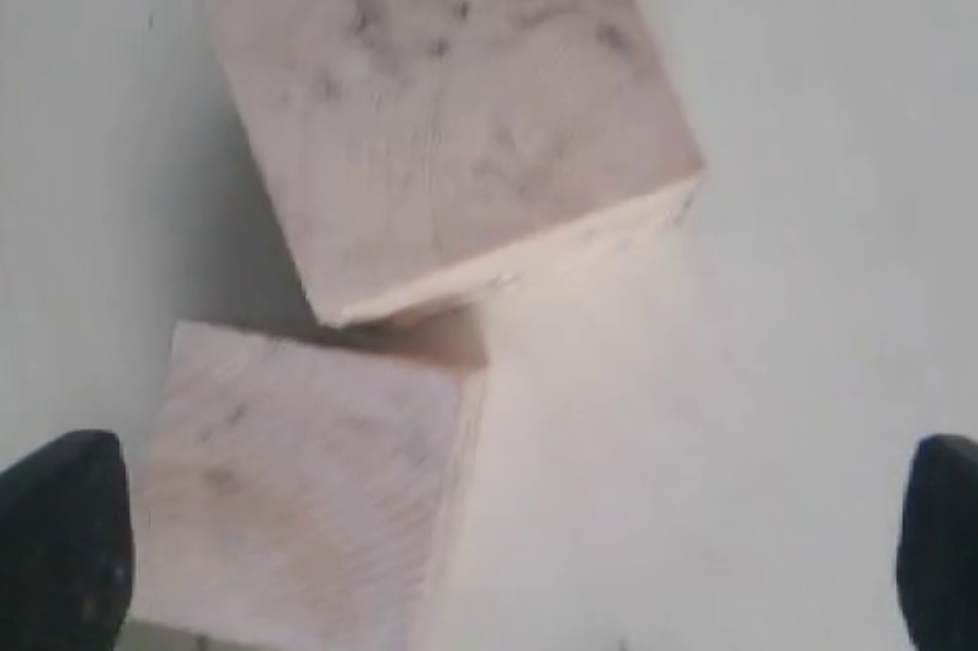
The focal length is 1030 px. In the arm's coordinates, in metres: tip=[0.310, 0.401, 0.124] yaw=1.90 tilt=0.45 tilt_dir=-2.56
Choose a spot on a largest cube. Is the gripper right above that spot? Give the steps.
Largest cube: at (445, 74)
Spot straight below the gripper: (576, 404)
Offset right in the picture ≈ -0.022 m
Offset up in the picture ≈ 0.066 m
Picture right, in the arm's axes = (cos(yaw), sin(yaw)) = (cos(1.90), sin(1.90)) = (-0.323, 0.946)
Picture up, in the arm's axes = (-sin(yaw), cos(yaw)) = (-0.946, -0.323)
Move = offset right × picture right + offset up × picture up = -0.022 × (-0.323, 0.946) + 0.066 × (-0.946, -0.323) = (-0.055, -0.042) m
New position = tip + move = (0.310, 0.401) + (-0.055, -0.042) = (0.255, 0.359) m
Distance to move = √((-0.055)² + (-0.042)²) = 0.069 m
Lined up (within 0.02 m)? 0.069 ≥ 0.02, so no
